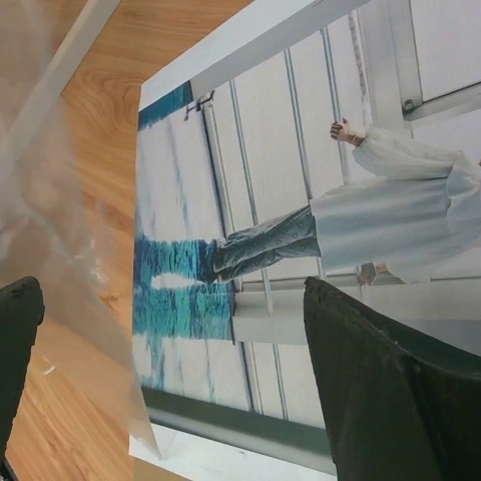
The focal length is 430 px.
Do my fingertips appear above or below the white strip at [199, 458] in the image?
Above.
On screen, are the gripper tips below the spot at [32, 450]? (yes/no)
No.
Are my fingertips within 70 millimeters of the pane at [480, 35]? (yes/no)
No.
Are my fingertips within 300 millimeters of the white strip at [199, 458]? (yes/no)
Yes.
